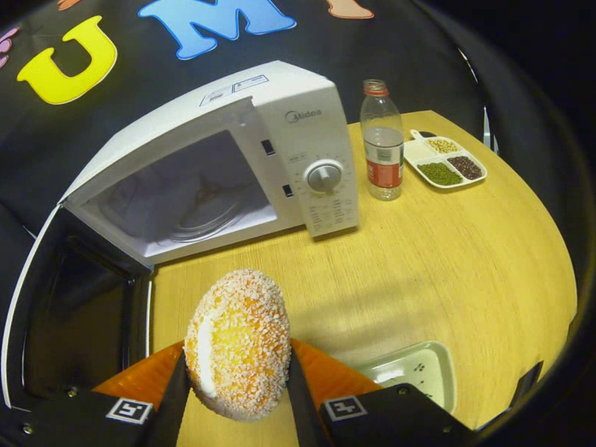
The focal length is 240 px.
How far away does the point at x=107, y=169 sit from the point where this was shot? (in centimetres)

21.8 centimetres

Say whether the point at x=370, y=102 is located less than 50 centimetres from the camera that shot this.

Yep

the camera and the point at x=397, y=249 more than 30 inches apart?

Nope

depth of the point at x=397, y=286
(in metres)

0.290 metres

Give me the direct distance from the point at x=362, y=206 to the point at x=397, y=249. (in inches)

4.2 inches

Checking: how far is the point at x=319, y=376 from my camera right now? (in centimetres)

9.2 centimetres

